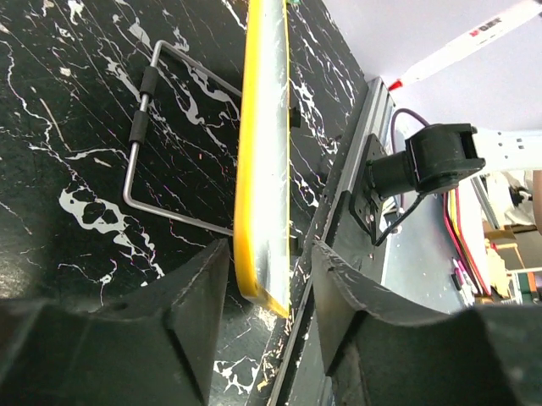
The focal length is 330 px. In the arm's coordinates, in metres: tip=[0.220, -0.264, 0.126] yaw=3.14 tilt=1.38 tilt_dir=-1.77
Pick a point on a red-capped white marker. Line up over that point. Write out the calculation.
Red-capped white marker: pixel (471, 41)
Where the gripper would land: (144, 283)
Gap right in the picture ≈ 0.047 m
Gap up in the picture ≈ 0.098 m
Picture right, in the arm's axes = (cos(yaw), sin(yaw)) = (cos(3.14), sin(3.14)) = (-1.000, 0.002)
Picture up, in the arm's axes = (-sin(yaw), cos(yaw)) = (-0.002, -1.000)
Move = gap right · picture right + gap up · picture up = 0.047 · (-1.000, 0.002) + 0.098 · (-0.002, -1.000) = (-0.047, -0.098) m
New position = tip + move = (0.220, -0.264) + (-0.047, -0.098) = (0.173, -0.362) m
Distance to move = √((-0.047)² + (-0.098)²) = 0.109 m
Lined up before the move (within 0.02 m)? 0.109 ≥ 0.02, so no
